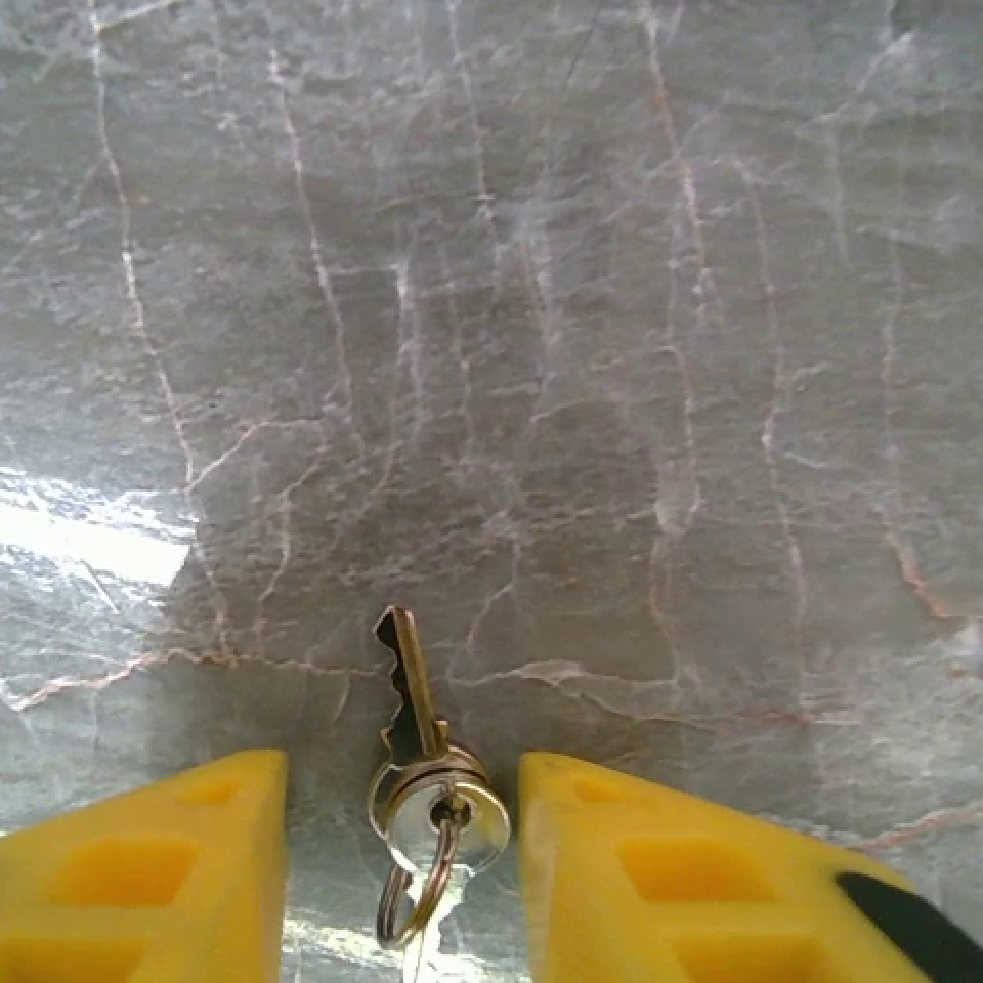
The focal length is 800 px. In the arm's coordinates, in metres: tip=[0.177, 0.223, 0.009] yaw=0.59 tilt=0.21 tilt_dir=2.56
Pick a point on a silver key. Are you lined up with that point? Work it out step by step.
Silver key: at (441, 820)
Spot straight below the gripper: (408, 786)
Gap right in the picture ≈ 0.003 m
Gap up in the picture ≈ -0.001 m
Picture right, in the arm's axes = (cos(yaw), sin(yaw)) = (cos(0.59), sin(0.59)) = (0.831, 0.556)
Picture up, in the arm's axes = (-sin(yaw), cos(yaw)) = (-0.556, 0.831)
Move = gap right × picture right + gap up × picture up = 0.003 × (0.831, 0.556) + (-0.001) × (-0.556, 0.831) = (0.003, 0.001) m
New position = tip + move = (0.177, 0.223) + (0.003, 0.001) = (0.180, 0.224) m
Distance to move = √(0.003² + 0.001²) = 0.003 m
Lined up (within 0.02 m)? 0.003 < 0.02, so yes
